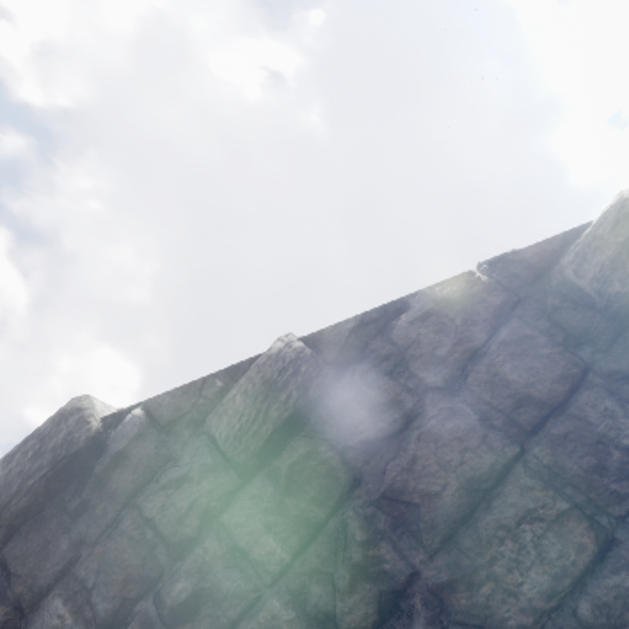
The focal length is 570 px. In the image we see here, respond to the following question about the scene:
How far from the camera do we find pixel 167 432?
3.27 meters

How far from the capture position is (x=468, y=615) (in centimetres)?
211

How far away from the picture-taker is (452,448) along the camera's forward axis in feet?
8.02

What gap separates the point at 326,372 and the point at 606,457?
1387mm

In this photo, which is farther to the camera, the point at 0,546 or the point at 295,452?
the point at 0,546

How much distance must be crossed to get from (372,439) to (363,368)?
38cm

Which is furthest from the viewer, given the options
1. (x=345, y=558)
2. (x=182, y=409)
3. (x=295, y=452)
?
(x=182, y=409)

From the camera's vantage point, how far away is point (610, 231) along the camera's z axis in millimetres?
2491

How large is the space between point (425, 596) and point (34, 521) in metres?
2.32

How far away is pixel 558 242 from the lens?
2.66 meters

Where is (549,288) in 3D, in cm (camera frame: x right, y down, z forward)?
(113, -12, 257)

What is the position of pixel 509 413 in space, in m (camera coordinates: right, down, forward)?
(0.86, 0.44, 2.39)

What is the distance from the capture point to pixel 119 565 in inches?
118

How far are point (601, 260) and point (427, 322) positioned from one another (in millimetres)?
876

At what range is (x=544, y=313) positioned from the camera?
253 cm

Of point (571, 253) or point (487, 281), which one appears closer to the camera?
point (571, 253)

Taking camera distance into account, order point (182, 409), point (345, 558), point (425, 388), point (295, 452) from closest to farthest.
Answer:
point (345, 558) < point (425, 388) < point (295, 452) < point (182, 409)

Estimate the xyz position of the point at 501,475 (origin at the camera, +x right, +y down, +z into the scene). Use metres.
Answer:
(0.80, 0.68, 2.29)

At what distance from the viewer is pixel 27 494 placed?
11.1 ft

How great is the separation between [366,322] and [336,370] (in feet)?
0.98

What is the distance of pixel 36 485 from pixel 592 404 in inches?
117

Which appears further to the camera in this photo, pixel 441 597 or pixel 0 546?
pixel 0 546

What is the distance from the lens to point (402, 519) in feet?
7.90
